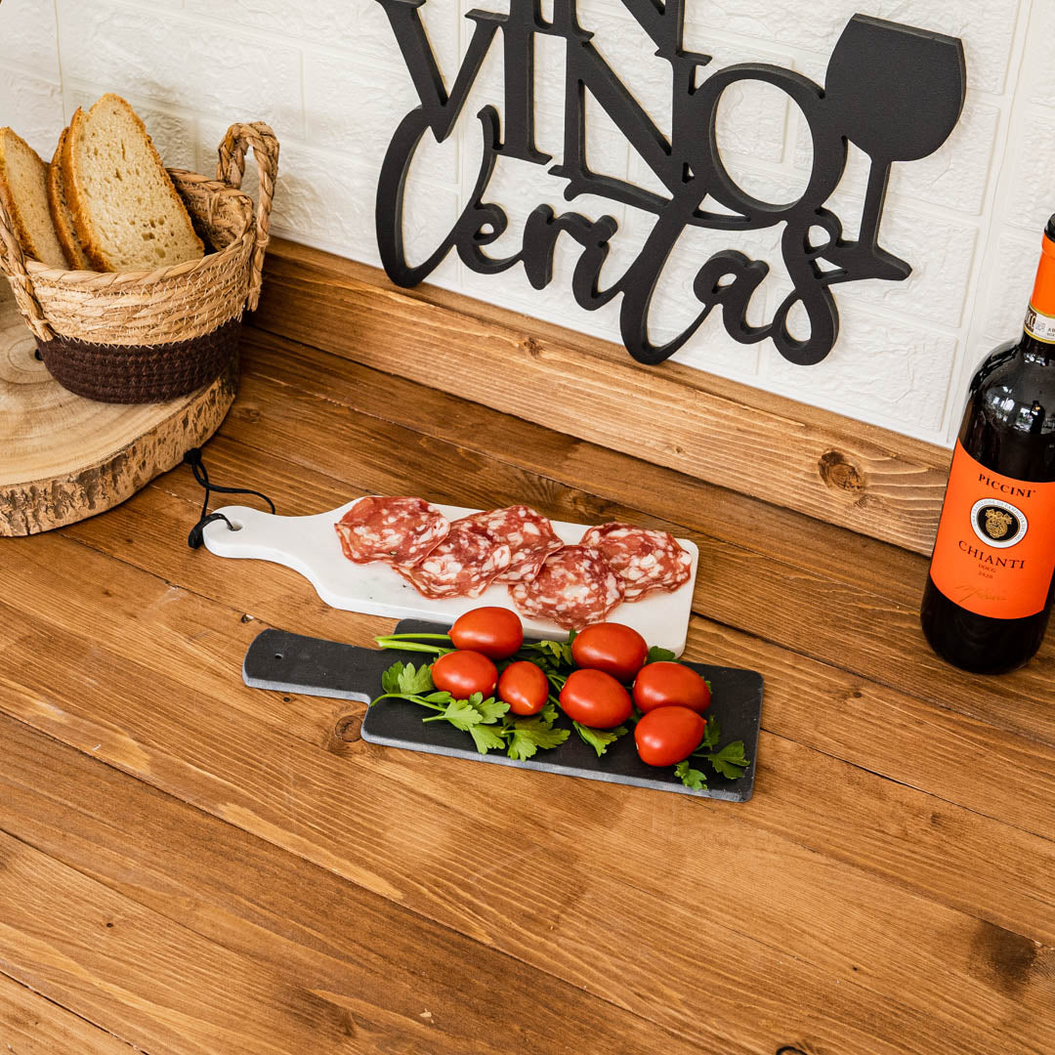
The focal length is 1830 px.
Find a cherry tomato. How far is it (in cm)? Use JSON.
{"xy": [670, 688], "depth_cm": 100.2}
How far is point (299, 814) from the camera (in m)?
0.987
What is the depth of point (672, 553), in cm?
112.3
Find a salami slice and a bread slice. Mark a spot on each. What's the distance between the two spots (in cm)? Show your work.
Salami slice: pixel (391, 529), depth: about 112.9 cm
Bread slice: pixel (123, 192), depth: about 119.5 cm
Difference in the image plane: about 28.5 cm
Depth difference = 119.5 - 112.9 = 6.6 cm
Total distance = sqrt(difference in the image plane^2 + depth difference^2) = sqrt(28.5^2 + 6.6^2) = 29.3 cm
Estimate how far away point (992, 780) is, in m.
1.008
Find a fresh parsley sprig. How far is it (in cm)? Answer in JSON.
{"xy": [445, 703], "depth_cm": 101.8}
